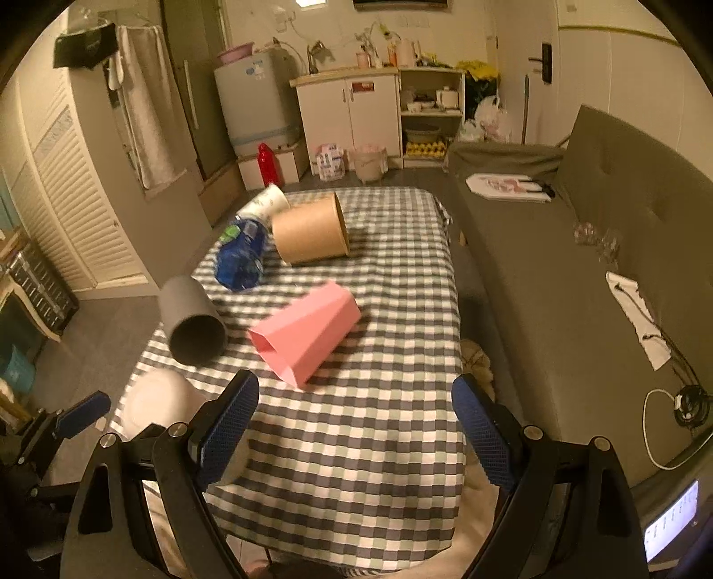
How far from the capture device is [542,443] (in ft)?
0.202

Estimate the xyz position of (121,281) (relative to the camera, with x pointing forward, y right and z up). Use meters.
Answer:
(1.153, -1.359, 0.104)

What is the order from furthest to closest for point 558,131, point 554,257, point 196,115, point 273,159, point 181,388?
point 273,159 → point 196,115 → point 558,131 → point 554,257 → point 181,388

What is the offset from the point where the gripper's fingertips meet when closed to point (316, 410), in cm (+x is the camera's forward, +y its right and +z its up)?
(10.1, -3.7, -6.3)

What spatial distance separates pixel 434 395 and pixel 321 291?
0.475 feet

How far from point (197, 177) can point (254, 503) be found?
181.7cm

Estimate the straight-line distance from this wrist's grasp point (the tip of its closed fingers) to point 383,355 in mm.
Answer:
134

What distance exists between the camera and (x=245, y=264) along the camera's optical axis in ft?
1.082

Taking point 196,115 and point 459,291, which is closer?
point 459,291

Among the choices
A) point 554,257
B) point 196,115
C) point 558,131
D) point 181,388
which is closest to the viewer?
point 181,388

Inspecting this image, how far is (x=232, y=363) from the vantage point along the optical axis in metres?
0.274

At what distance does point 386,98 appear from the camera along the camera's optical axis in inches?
59.50

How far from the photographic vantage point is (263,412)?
0.231m

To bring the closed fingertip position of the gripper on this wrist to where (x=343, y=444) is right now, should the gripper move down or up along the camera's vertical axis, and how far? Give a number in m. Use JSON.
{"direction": "down", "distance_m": 0.084}

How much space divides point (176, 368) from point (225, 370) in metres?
0.075

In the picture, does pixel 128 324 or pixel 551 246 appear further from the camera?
pixel 128 324

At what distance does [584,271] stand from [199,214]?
188.0 centimetres

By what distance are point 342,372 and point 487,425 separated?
0.189m

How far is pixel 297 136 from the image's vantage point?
1.817m

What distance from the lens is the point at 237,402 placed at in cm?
9.1

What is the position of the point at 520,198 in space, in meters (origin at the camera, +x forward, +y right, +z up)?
(0.845, 0.610, 0.376)

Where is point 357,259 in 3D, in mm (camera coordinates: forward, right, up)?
(370, 1, 53)

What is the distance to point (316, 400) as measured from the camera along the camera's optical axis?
9.33 inches

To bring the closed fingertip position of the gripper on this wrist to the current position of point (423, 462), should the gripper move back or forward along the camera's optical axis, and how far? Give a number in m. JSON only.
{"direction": "forward", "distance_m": 0.055}

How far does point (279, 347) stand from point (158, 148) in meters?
1.389

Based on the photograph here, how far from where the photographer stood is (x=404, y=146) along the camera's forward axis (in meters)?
1.840

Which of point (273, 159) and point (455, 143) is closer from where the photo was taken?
point (455, 143)
